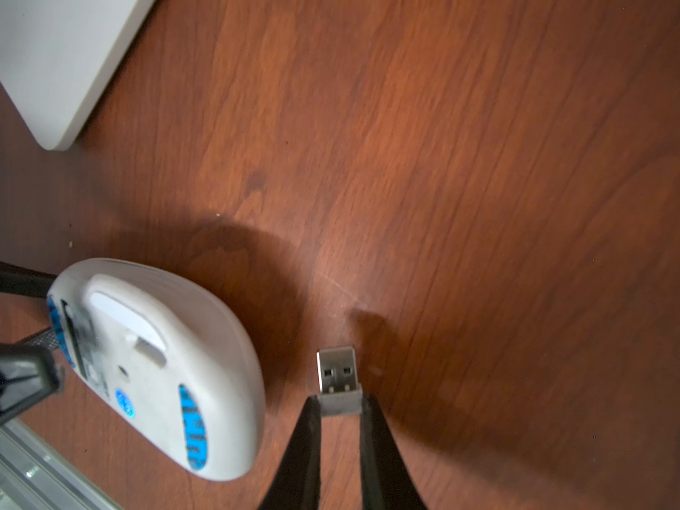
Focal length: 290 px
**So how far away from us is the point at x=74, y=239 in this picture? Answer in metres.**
0.152 metres

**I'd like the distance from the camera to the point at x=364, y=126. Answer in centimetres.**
9.3 centimetres

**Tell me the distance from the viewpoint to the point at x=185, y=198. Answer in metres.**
0.123 metres

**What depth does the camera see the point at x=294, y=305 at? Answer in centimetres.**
11.3 centimetres

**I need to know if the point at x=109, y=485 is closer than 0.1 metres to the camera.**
Nope

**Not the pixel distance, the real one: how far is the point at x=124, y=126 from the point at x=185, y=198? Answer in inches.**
1.7 inches

